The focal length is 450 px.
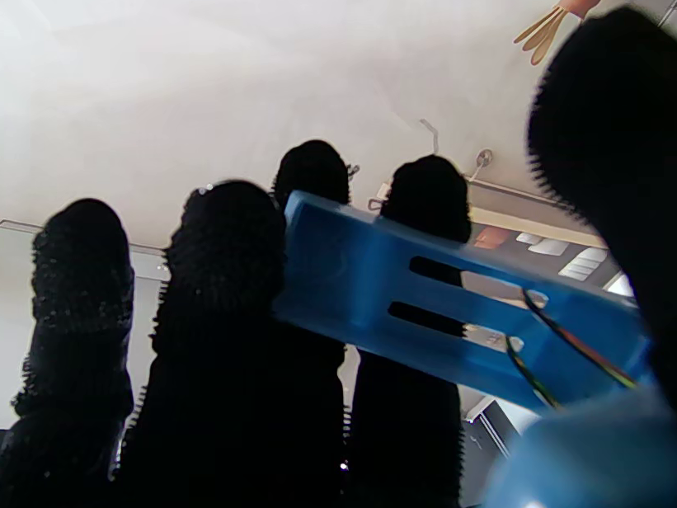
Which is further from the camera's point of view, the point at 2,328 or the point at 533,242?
the point at 533,242

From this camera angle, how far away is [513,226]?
0.871 meters

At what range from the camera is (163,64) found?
0.545 m

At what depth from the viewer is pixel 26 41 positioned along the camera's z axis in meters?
0.477

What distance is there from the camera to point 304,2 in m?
0.561

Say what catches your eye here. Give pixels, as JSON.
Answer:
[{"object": "blue clip", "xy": [426, 302]}]

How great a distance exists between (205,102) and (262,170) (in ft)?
0.441

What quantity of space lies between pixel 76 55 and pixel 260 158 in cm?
27.6

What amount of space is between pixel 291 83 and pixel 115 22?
0.767ft

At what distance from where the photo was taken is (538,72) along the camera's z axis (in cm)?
74.0

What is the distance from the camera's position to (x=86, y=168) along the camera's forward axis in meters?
0.589

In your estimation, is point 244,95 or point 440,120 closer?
point 244,95

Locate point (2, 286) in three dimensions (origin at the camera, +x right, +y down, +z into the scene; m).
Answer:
(-0.529, 0.052, 0.646)

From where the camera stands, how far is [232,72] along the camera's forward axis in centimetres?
58.1

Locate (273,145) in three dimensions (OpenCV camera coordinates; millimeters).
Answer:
(-99, -162, 662)

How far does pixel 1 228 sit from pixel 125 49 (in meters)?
0.321

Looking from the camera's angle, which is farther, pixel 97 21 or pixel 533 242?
pixel 533 242

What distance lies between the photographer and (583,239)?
956 millimetres
